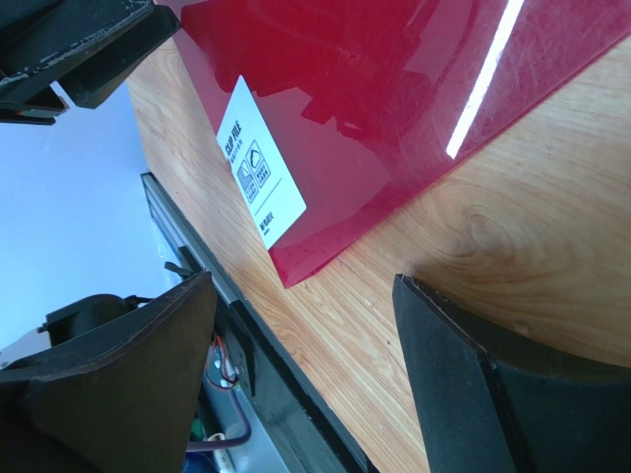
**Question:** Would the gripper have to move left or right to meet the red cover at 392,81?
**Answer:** right

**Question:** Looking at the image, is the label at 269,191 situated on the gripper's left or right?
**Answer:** left

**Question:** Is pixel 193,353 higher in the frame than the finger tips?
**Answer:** no

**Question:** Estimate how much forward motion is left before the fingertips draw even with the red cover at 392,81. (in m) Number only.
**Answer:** 0.034

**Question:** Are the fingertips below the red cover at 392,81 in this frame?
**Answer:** yes

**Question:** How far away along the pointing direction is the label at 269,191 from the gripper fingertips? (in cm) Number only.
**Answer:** 8.6

